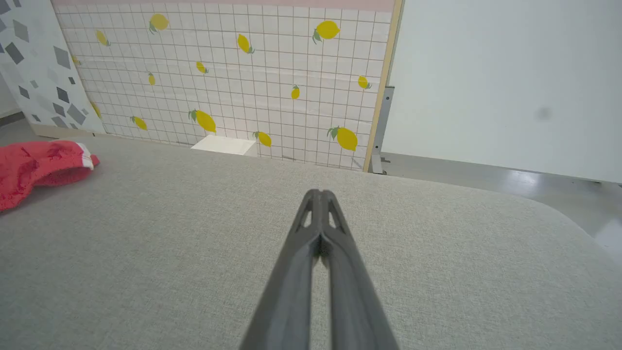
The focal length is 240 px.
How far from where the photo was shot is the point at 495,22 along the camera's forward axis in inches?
30.63

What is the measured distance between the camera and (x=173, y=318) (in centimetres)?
20.7

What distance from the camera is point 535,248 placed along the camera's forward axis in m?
0.301

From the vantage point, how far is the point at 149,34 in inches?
33.26

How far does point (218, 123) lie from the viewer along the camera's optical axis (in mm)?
998

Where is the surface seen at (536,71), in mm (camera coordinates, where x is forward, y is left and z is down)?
(822, -800, -364)

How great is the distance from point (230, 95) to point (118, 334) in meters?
0.856

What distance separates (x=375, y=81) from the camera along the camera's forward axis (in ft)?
2.592

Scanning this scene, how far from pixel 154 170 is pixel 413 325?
1.392 ft

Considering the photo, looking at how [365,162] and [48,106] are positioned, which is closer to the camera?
[365,162]

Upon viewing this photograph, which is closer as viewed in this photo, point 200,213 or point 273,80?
point 200,213

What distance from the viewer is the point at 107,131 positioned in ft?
3.756

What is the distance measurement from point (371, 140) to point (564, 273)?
0.675m

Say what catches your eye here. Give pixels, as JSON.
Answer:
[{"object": "garment", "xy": [38, 166]}]

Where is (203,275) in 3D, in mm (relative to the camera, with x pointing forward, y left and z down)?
(241, 109, 103)

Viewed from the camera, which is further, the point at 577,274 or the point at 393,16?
the point at 393,16

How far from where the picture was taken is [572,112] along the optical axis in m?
0.864

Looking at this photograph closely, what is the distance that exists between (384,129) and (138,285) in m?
0.995
